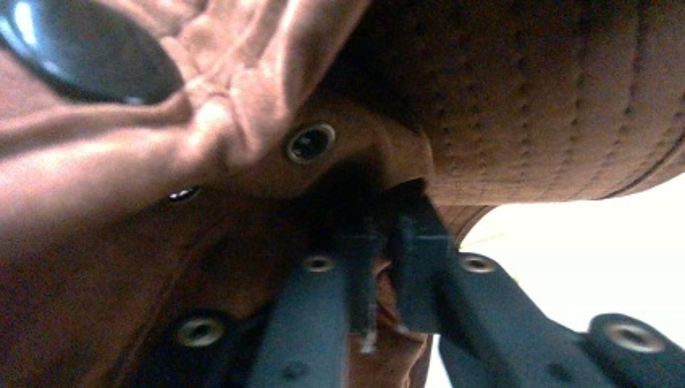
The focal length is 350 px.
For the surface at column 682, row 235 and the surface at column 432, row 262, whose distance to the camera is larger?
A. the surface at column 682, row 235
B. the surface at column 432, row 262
A
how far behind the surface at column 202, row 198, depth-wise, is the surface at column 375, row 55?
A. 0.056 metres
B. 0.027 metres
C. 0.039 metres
B
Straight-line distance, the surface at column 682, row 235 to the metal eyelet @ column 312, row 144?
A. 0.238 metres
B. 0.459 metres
B
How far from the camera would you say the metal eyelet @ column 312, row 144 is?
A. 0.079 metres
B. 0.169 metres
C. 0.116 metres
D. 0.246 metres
A
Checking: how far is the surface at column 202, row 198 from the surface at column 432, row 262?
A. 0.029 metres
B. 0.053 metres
B
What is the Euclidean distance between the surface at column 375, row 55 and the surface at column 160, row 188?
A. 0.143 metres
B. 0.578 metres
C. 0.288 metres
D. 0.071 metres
D
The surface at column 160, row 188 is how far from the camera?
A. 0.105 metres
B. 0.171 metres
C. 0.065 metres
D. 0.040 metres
C
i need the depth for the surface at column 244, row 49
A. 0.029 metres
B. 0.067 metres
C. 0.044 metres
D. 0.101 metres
B
